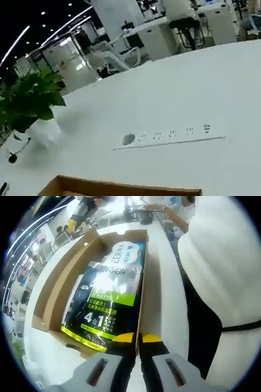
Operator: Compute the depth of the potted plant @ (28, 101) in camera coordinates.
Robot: It's about 2.0 feet away.
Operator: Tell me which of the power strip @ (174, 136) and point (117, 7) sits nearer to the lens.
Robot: Should be the power strip @ (174, 136).
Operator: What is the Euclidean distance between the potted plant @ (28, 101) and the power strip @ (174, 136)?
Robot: Just about 1.8 feet.
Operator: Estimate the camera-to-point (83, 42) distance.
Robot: Its depth is about 19.9 feet.
